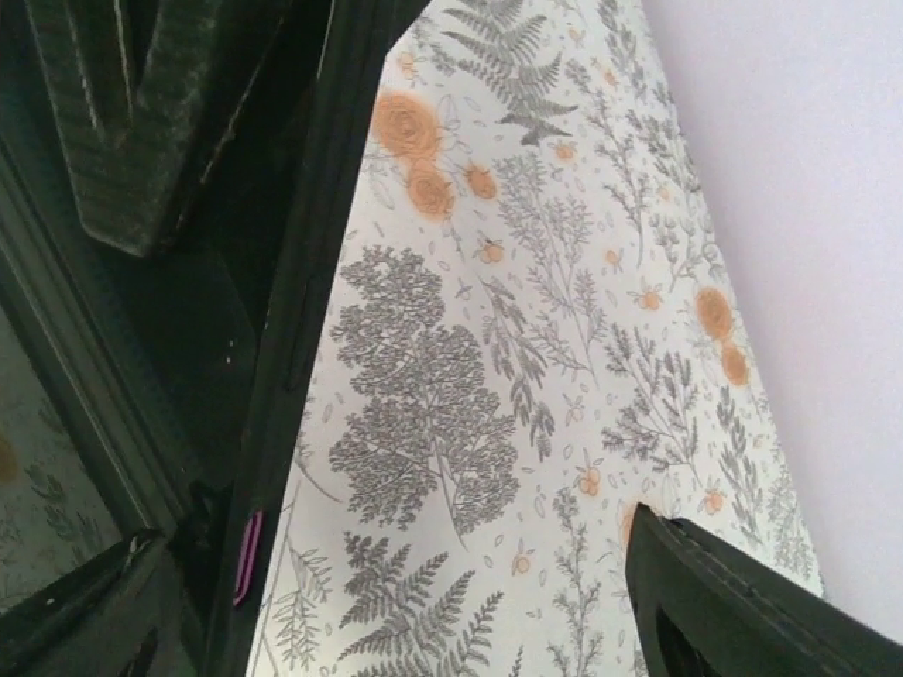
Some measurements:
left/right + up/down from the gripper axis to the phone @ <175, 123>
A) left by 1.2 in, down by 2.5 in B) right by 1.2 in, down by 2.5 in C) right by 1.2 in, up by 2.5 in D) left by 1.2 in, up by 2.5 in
D
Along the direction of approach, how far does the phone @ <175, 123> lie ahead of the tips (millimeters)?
8 mm
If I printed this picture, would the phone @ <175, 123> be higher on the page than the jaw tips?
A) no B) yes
B
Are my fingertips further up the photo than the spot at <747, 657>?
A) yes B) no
A
